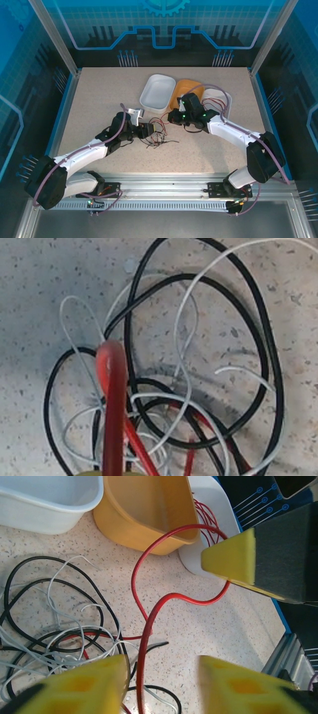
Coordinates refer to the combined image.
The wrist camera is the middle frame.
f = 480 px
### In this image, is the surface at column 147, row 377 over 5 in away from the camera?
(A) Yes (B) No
(A)

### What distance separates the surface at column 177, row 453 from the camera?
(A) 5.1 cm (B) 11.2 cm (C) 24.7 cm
(C)

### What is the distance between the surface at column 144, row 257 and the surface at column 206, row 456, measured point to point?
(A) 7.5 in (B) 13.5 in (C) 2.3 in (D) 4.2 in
(D)

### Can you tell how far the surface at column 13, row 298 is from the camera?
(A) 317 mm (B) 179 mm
(A)

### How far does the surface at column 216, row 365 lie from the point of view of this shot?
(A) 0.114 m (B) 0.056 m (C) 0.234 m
(C)

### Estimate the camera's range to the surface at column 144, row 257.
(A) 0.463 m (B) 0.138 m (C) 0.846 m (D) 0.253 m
(D)

